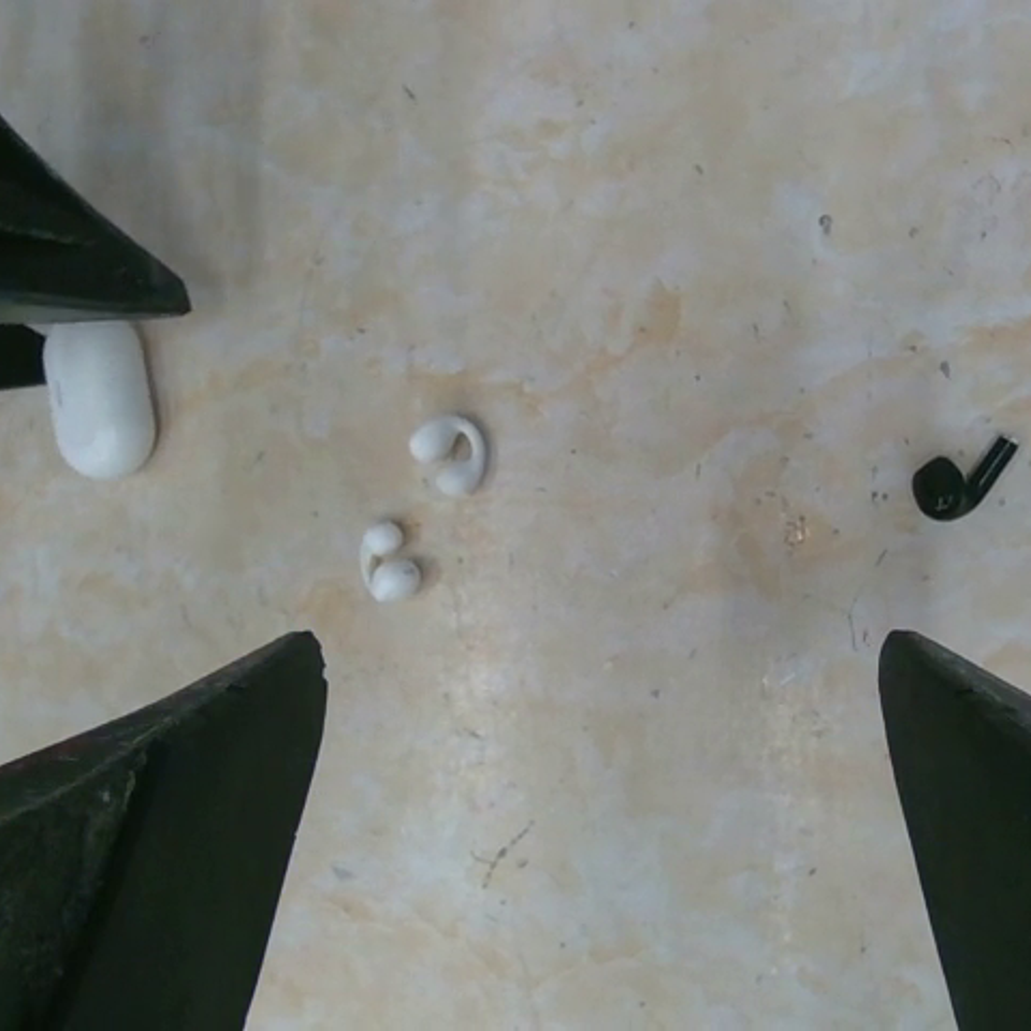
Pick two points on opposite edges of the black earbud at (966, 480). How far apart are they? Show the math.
Actual size ≈ 2.5 cm
Opposite edges: (916, 498), (1004, 468)
Size in the image = √((1004 − 916)² + (498 − 468)²) = 93 px
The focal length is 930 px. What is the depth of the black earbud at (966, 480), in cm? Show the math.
Depth = focal length × actual size ÷ size in the image = 930 × 2.5 ÷ 93 = 25.0 cm
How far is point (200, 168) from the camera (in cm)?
35.9
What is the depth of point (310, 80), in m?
0.340
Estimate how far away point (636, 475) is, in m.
0.300
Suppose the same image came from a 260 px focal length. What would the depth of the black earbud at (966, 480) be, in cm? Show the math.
Depth = focal length × actual size ÷ size in the image = 260 × 2.5 ÷ 93 = 7.0 cm
